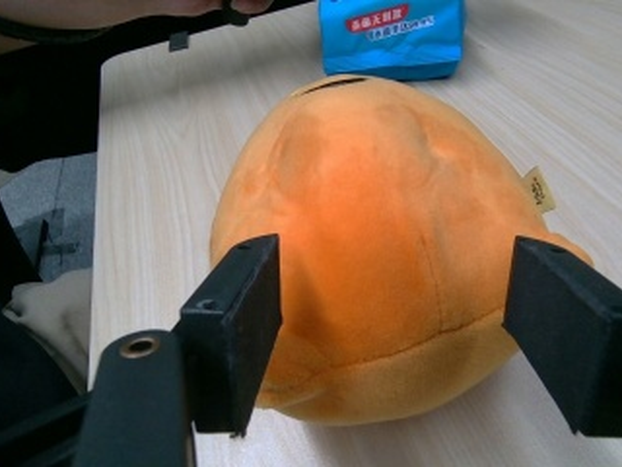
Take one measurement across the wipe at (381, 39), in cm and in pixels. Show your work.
True size: about 10.6 cm
Opposite edges: (323, 39), (461, 39)
Size in the image = 461 - 323 = 138 px
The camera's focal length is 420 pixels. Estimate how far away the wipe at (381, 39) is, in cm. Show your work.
Depth = focal length * true size / size in the image = 420 * 10.6 / 138 = 32.3 cm
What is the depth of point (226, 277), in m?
0.077
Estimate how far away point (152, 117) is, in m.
0.362
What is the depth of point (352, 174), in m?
0.099
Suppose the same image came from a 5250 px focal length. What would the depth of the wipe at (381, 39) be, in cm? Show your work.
Depth = focal length * true size / size in the image = 5250 * 10.6 / 138 = 403.3 cm
